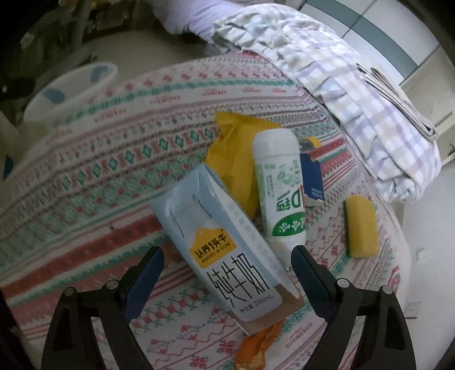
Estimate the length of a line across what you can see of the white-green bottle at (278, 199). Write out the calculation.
Physical size ≈ 3.2 cm
Endpoints: (259, 201), (302, 197)
Size in the image = sqrt((302 - 259)^2 + (201 - 197)^2) = 43 px
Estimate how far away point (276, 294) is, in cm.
9.8
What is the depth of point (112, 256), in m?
0.110
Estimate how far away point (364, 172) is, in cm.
27.0
